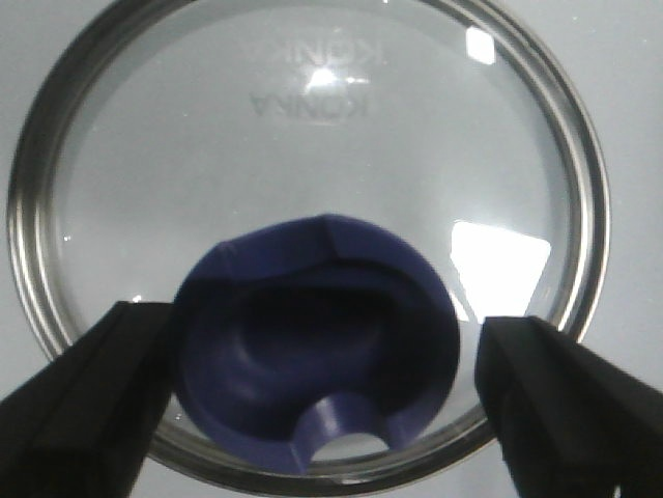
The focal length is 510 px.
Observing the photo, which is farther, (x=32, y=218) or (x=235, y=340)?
(x=32, y=218)

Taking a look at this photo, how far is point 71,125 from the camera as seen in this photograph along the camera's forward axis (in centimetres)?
14.9

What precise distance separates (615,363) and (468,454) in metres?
0.060

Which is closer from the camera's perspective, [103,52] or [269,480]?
[103,52]

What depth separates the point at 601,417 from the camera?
0.247 ft

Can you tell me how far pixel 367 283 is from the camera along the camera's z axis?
105mm

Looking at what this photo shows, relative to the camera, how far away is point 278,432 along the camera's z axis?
10.8cm

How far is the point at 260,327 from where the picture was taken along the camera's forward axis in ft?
0.357

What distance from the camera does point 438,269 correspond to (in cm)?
16.5

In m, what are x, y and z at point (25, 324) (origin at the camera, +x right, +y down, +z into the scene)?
(-0.100, 0.032, 0.167)

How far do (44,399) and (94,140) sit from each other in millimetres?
96

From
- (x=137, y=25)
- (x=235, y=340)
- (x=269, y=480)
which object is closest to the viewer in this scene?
(x=235, y=340)

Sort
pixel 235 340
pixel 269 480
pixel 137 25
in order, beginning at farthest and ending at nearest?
pixel 269 480, pixel 137 25, pixel 235 340

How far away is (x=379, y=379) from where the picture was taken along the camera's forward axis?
0.113 m

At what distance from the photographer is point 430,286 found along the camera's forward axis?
0.348 feet

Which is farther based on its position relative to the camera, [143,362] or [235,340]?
[235,340]

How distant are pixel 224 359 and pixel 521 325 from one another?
0.198 feet

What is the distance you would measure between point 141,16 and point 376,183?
8.1cm

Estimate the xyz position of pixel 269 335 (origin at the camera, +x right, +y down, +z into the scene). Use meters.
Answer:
(-0.013, 0.024, 0.110)

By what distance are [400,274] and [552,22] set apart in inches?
3.64

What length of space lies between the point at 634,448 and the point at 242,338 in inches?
2.83

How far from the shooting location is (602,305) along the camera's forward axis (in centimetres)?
17.0

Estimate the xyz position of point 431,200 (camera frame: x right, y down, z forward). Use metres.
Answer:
(0.031, -0.008, 0.158)
